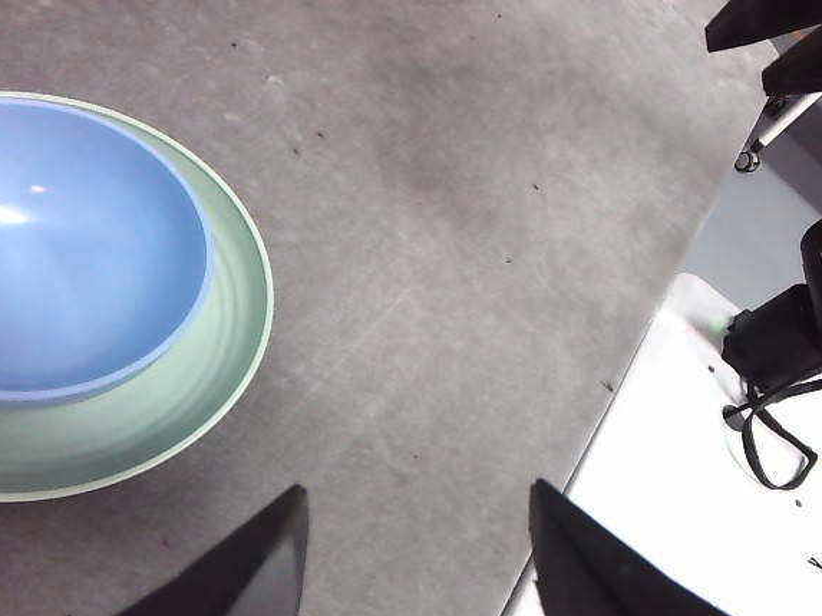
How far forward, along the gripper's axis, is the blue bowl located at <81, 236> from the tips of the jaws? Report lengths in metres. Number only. 0.194
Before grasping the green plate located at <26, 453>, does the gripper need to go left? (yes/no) Yes
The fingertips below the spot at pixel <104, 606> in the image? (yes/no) No
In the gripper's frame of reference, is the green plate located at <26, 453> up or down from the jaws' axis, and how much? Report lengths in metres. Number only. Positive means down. 0.059
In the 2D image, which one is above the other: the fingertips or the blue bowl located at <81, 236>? The blue bowl located at <81, 236>
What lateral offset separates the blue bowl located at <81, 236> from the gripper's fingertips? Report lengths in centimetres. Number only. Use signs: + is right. -15.7
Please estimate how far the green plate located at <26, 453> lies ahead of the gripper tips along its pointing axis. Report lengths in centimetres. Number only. 12.2
